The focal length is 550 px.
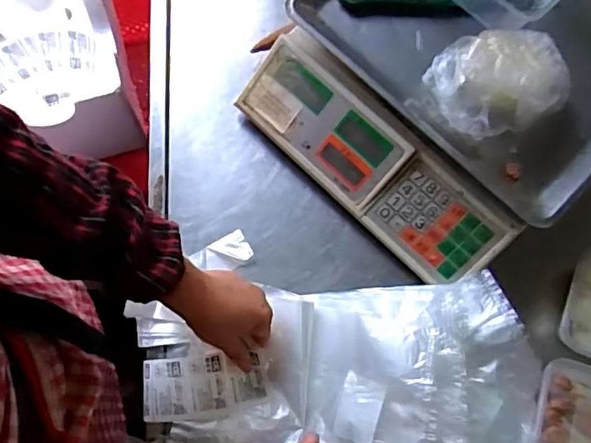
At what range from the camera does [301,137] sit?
0.58 meters

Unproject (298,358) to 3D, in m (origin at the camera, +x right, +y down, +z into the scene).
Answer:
(0.003, 0.134, 0.534)

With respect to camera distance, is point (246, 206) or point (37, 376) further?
point (246, 206)

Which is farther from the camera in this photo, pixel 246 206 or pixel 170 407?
pixel 246 206

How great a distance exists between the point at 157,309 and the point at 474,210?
331 mm

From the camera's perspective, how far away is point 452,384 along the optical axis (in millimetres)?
488

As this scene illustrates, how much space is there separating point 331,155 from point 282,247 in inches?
4.32

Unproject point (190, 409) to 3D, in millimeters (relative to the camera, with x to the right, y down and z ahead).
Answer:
(-102, 183, 524)

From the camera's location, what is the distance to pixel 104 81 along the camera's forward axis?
0.72 metres

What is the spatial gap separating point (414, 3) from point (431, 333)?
0.33 m

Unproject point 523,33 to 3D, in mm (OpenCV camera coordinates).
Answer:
(212, -175, 519)

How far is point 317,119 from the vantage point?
0.57m

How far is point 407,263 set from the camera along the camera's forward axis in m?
0.56

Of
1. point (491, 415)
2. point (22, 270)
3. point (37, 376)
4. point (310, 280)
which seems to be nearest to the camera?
point (37, 376)

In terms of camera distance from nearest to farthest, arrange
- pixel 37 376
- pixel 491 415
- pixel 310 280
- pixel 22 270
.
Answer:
pixel 37 376 → pixel 22 270 → pixel 491 415 → pixel 310 280

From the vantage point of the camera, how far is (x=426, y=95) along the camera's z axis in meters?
0.54

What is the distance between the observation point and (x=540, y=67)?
49.6 cm

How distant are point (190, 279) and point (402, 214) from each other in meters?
0.23

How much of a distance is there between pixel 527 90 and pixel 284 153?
246 mm

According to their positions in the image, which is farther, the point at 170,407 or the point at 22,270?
the point at 170,407

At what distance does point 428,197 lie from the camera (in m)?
0.55

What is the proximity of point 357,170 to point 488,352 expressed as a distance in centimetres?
21.6

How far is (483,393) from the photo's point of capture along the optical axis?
52.0 centimetres
